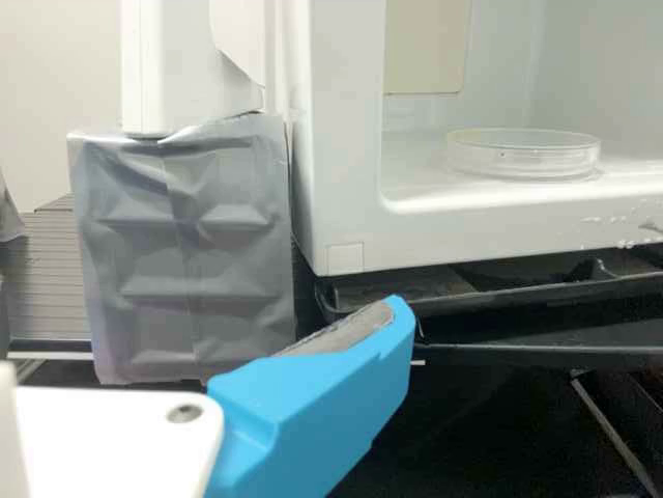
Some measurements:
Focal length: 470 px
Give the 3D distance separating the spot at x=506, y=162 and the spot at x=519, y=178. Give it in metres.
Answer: roughly 0.013 metres
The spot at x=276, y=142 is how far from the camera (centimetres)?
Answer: roughly 22.6 centimetres
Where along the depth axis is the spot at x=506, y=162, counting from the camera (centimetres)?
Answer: roughly 28.9 centimetres
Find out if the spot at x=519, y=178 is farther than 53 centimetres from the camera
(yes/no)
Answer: no
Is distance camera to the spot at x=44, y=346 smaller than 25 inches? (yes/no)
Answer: yes
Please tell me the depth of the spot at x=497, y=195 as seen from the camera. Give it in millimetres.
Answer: roughly 254 millimetres
